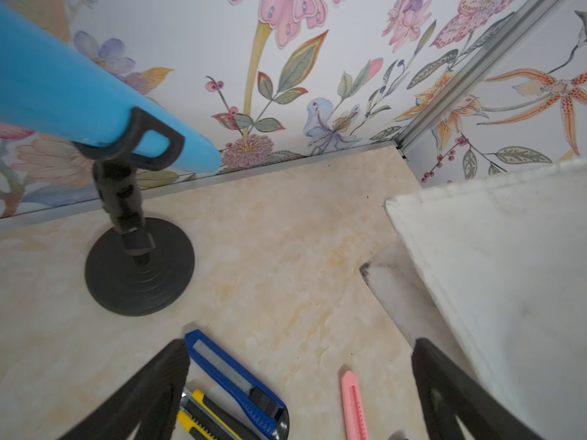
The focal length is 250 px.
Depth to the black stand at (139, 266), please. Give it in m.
0.291 m.
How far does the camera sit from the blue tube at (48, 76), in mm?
87 mm.
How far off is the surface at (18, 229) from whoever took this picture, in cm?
28.2 cm.
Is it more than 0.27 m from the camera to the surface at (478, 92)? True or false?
True.
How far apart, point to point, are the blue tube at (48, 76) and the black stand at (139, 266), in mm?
245 mm.
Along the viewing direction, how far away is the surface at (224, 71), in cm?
25.8 cm.
